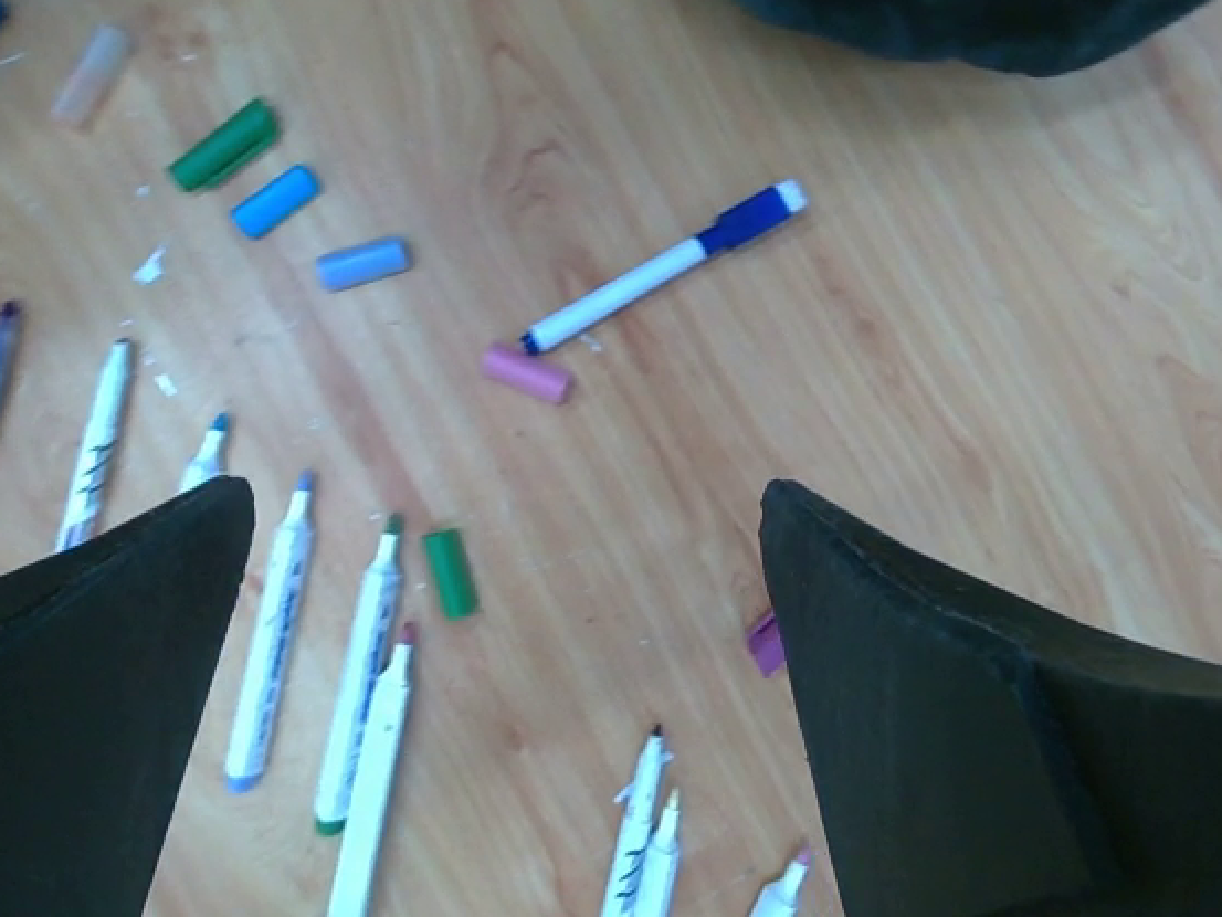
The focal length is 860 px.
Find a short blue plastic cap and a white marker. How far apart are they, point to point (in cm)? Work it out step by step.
Short blue plastic cap: pixel (348, 268), depth ≈ 29.9 cm
White marker: pixel (381, 577), depth ≈ 29.7 cm
Difference in the image plane ≈ 10.8 cm
Depth difference = 29.9 - 29.7 = 0.2 cm
Total distance = √(difference in the image plane² + depth difference²) = √(10.8² + 0.2²) = 10.8 cm
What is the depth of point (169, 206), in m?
0.31
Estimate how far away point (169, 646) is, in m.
0.12
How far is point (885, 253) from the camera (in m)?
0.31
